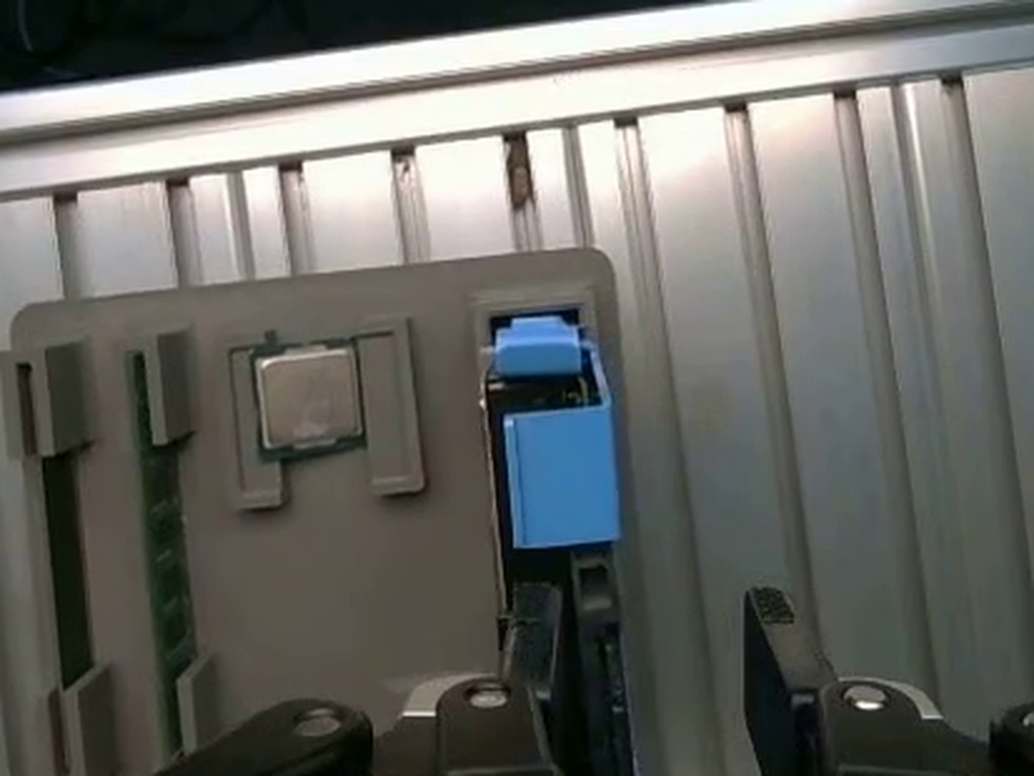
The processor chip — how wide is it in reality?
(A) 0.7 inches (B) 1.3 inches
(B)
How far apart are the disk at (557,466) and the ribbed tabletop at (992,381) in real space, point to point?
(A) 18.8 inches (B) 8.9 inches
(B)
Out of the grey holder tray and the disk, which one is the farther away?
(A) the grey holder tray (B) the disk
(A)
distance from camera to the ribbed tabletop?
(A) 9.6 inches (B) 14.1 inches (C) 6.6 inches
(B)
